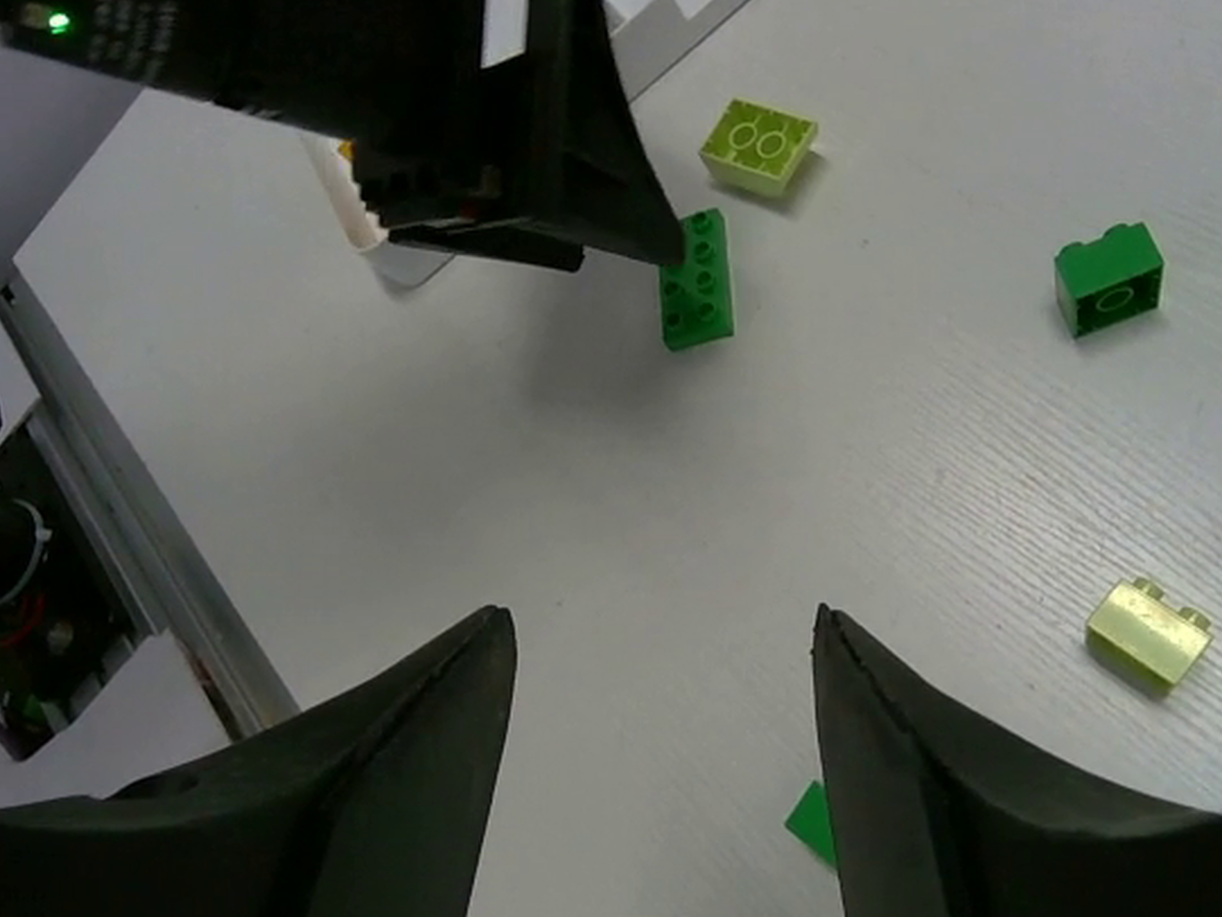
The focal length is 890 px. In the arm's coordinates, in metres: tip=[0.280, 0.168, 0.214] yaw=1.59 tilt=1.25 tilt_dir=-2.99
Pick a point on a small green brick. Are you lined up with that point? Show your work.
Small green brick: at (1110, 278)
Spot straight below the gripper: (892, 746)
Error right in the image ≈ 0.094 m
Error up in the image ≈ 0.152 m
Image right, in the arm's axes = (cos(yaw), sin(yaw)) = (cos(1.59), sin(1.59)) = (-0.019, 1.000)
Image up, in the arm's axes = (-sin(yaw), cos(yaw)) = (-1.000, -0.019)
Move = error right × image right + error up × image up = 0.094 × (-0.019, 1.000) + 0.152 × (-1.000, -0.019) = (-0.154, 0.091) m
Goal = tip + move = (0.280, 0.168) + (-0.154, 0.091) = (0.126, 0.259) m
Length of the move = √((-0.154)² + 0.091²) = 0.179 m
Lined up (within 0.02 m)? 0.179 ≥ 0.02, so no
